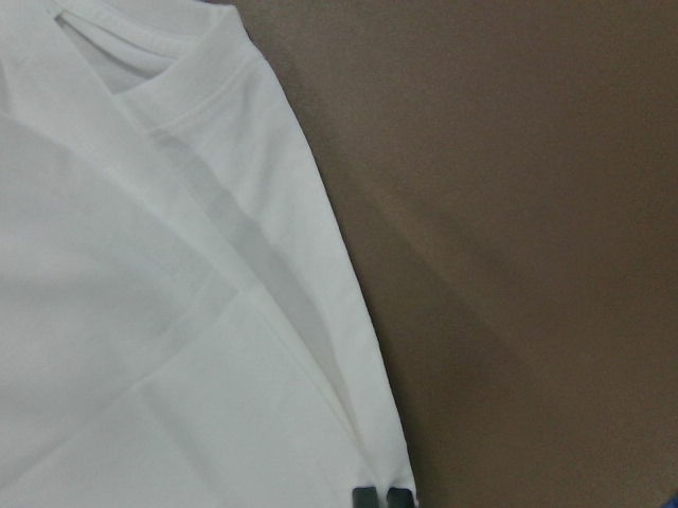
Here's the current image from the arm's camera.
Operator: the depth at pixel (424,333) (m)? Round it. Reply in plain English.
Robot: 0.19 metres from the camera.
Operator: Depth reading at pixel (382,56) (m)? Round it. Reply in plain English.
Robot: Looks like 0.20 metres.
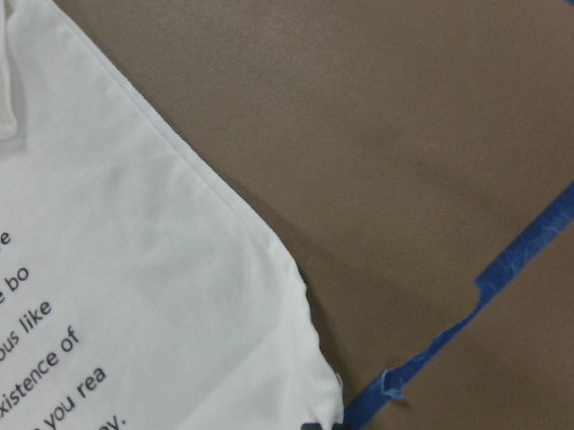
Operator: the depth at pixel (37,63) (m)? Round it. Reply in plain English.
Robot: 0.24 metres from the camera.
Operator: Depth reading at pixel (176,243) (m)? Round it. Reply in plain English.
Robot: Looks like 0.21 metres.
